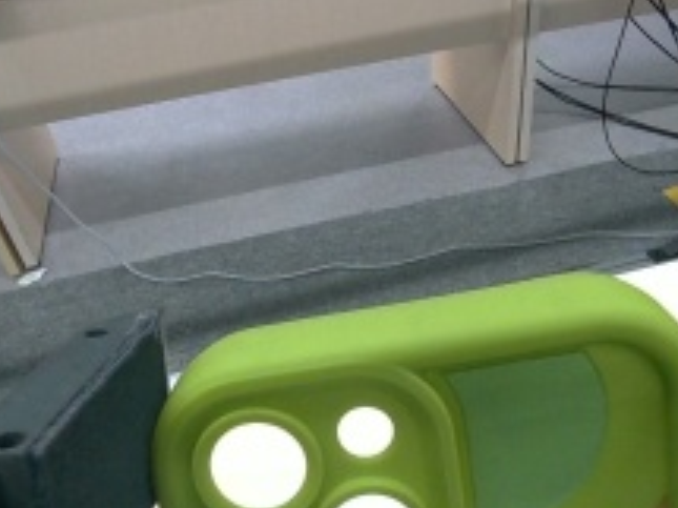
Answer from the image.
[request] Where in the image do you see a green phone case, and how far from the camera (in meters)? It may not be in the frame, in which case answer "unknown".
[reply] (x=446, y=503), 0.09 m
